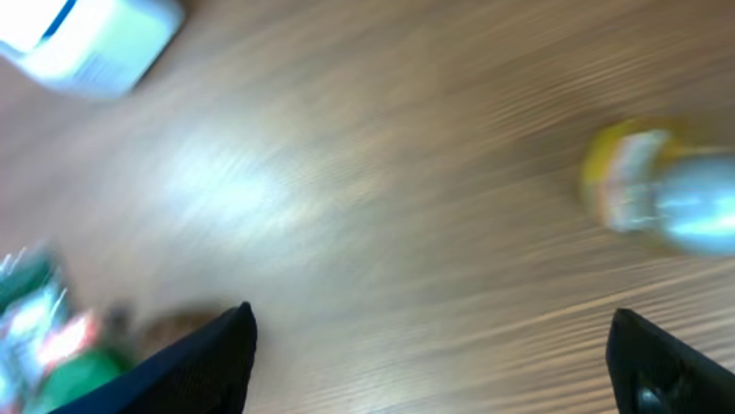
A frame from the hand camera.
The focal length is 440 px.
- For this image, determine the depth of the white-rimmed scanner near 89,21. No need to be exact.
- The range from the camera to the white-rimmed scanner near 89,21 is 309 mm.
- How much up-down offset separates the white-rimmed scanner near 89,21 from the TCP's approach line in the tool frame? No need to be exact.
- In the gripper frame, the vertical correction needed to align with the white-rimmed scanner near 89,21 is 37 mm up.
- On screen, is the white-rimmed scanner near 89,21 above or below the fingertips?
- In the picture, the white-rimmed scanner near 89,21 is above the fingertips.
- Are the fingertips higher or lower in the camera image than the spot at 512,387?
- The fingertips are higher in the camera image.
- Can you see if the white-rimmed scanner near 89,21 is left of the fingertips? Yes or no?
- yes
